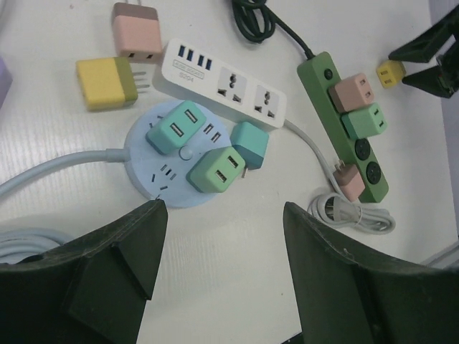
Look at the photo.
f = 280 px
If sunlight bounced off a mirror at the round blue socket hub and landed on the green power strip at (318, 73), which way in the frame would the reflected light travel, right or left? Right.
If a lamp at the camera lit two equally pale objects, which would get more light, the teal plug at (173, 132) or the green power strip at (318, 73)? The teal plug.
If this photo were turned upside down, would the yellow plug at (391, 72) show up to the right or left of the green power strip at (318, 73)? Left.
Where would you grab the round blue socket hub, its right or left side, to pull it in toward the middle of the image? Right.
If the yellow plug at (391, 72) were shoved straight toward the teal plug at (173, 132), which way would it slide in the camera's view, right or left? Left.
